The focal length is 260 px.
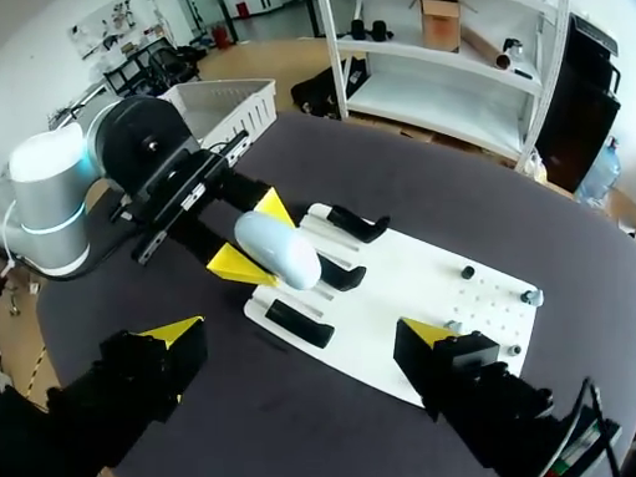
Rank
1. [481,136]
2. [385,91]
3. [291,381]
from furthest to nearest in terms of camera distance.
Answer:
[385,91]
[481,136]
[291,381]

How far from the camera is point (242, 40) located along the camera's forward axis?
3257mm

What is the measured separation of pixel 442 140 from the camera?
4.445 ft

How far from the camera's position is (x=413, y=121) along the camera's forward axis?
4.390 feet

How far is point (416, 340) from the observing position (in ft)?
0.291

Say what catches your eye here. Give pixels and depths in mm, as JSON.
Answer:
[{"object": "white board", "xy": [461, 313], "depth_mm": 228}]

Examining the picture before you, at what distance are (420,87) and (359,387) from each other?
1807 mm

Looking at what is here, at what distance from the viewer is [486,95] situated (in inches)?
50.74

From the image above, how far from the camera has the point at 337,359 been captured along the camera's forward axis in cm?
22.9

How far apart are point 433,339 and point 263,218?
103mm

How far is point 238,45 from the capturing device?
3.221 metres

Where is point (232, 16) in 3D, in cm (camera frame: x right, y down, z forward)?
(-144.5, -382.3, 315.3)

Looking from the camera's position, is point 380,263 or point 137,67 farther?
point 137,67

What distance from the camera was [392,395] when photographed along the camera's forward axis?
0.206 meters

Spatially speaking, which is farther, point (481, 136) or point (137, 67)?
point (137, 67)

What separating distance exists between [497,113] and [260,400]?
5.973 ft

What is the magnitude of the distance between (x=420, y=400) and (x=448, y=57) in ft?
4.235

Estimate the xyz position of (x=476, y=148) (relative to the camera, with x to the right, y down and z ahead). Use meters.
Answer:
(0.942, -0.521, 1.293)
